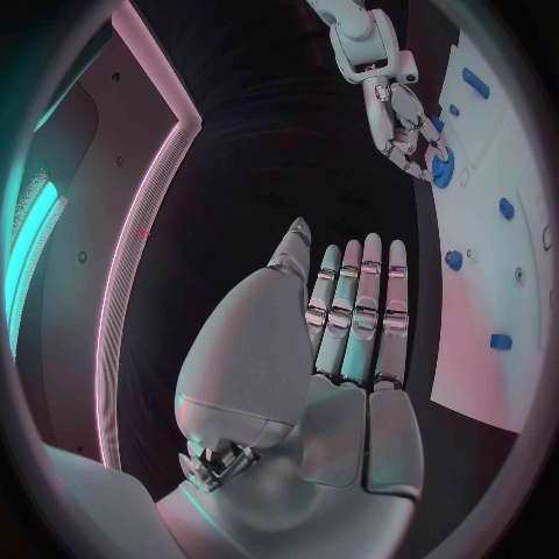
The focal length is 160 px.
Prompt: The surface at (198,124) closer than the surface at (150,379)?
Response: no

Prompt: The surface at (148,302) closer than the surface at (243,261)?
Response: no

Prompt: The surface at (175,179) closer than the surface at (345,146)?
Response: no

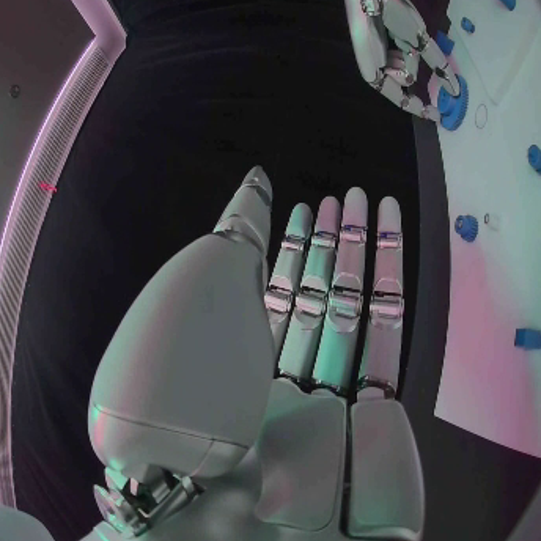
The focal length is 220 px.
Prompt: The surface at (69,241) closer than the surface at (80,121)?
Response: yes

